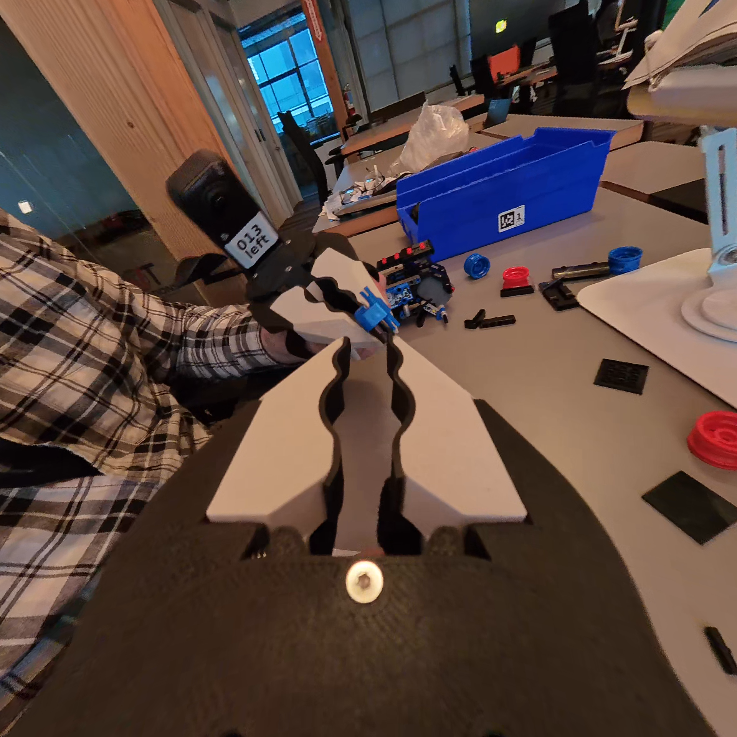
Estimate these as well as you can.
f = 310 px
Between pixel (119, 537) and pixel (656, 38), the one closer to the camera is pixel (119, 537).
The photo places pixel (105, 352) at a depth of 314 millimeters.
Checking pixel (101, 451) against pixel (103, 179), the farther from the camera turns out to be pixel (103, 179).
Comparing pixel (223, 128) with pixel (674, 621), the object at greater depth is pixel (223, 128).
